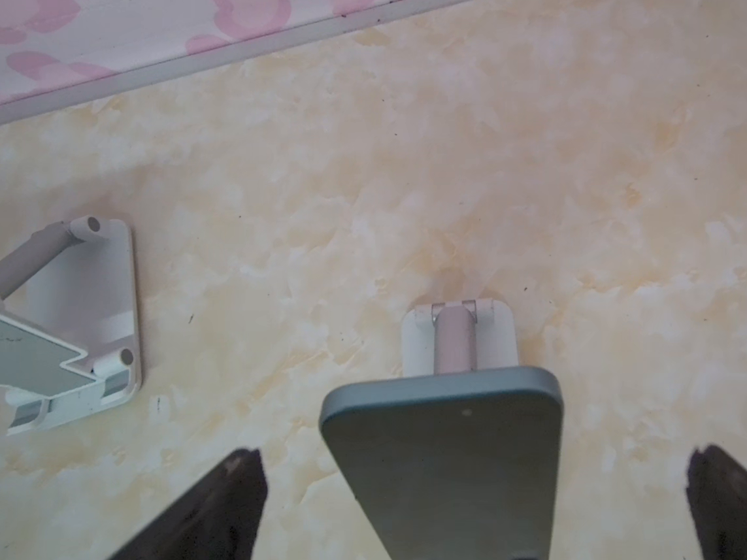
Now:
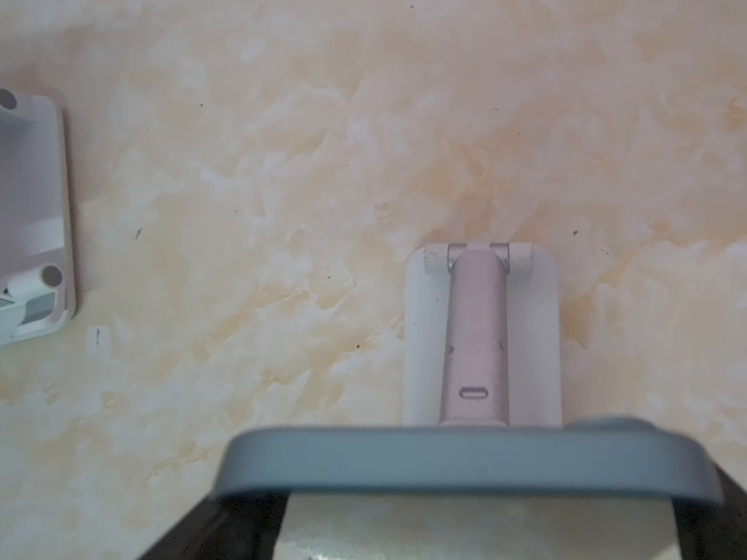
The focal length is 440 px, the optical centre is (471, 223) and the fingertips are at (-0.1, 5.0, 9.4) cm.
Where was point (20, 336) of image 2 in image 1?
[98, 408]
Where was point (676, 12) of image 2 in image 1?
[583, 126]
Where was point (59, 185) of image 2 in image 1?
[130, 286]
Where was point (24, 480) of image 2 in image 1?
[96, 531]
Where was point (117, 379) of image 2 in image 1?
[175, 437]
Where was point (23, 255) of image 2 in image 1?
[101, 343]
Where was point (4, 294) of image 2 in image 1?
[90, 373]
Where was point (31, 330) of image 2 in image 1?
[109, 401]
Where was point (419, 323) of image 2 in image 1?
[413, 366]
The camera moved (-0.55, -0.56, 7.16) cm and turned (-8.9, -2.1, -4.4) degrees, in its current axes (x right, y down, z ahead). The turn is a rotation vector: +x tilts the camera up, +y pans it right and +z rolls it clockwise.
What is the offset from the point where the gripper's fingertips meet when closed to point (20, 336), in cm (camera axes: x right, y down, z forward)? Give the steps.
In image 1: (98, 408)
Lens distortion: small
Corrected for the turn = (98, 408) rotated by (8.9, 2.1, 4.4) degrees = (131, 302)
Shift in x = 131 - 20 = 111 px
Pixels from centre = 131 - 471 = -340 px
Depth = (focal length * move right - pixels from centre * move ahead) / shift = (440 * (-0.55) - (-340) * 7.16) / 111 = (-242 - (-2434.4)) / 111 = 2192.4 / 111 = 19.8 cm
Right of the camera ≈ -20.4 cm
Down from the camera ≈ 4.7 cm
Offset = (right, down, depth) - fingertips = (-20.4, 4.7, 19.8) - (-0.1, 5.0, 9.4) = (-20.3, -0.3, 10.4) cm
Is that point where the fingertips would close? no
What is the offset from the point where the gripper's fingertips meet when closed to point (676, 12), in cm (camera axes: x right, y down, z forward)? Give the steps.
In image 1: (583, 126)
Lens distortion: small
Corrected for the turn = (583, 126) rotated by (8.9, 2.1, 4.4) degrees = (616, 60)
Shift in x = 616 - 676 = -60 px
Pixels from centre = 616 - 471 = 145 px
Depth = (focal length * move right - pixels from centre * move ahead) / shift = (440 * (-0.55) - 145 * 7.16) / (-60) = (-242 - 1038.2) / (-60) = -1280.2 / (-60) = 21.3 cm
Right of the camera ≈ 9.9 cm
Down from the camera ≈ -9.6 cm
Offset = (right, down, depth) - fingertips = (9.9, -9.6, 21.3) - (-0.1, 5.0, 9.4) = (10.0, -14.6, 11.9) cm
Is that point where the fingertips would close? no
